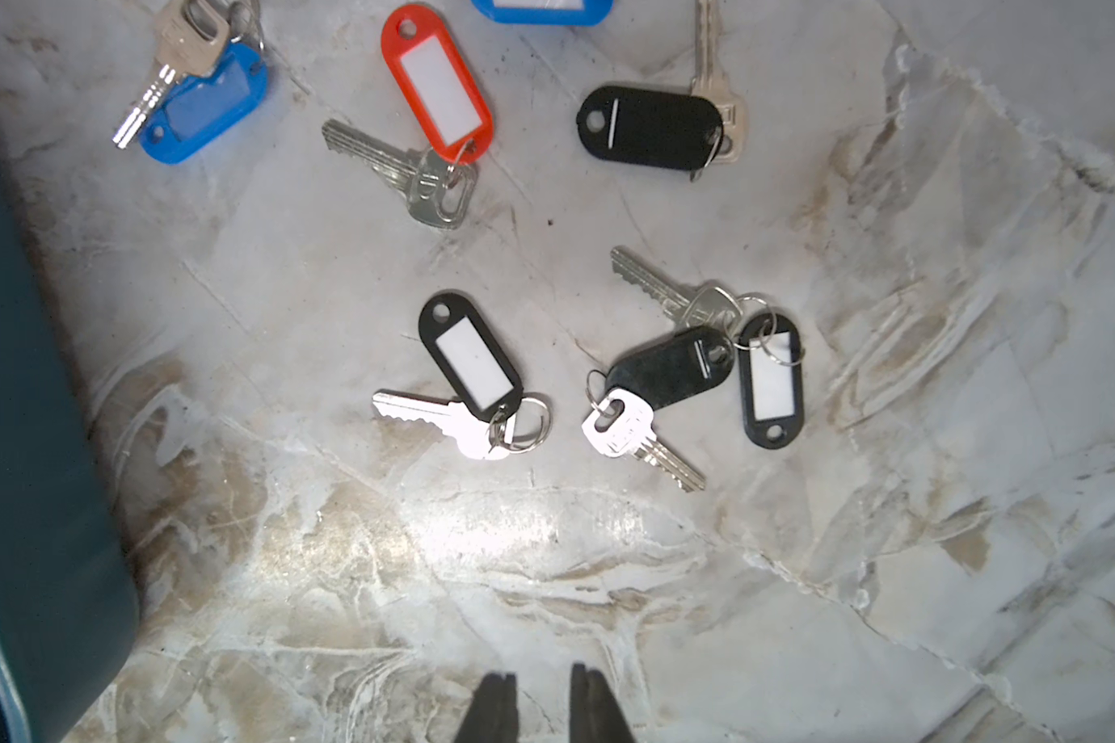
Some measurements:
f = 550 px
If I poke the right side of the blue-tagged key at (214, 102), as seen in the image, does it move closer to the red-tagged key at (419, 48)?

No.

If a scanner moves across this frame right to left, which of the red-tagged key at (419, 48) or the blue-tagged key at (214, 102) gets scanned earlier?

The red-tagged key.

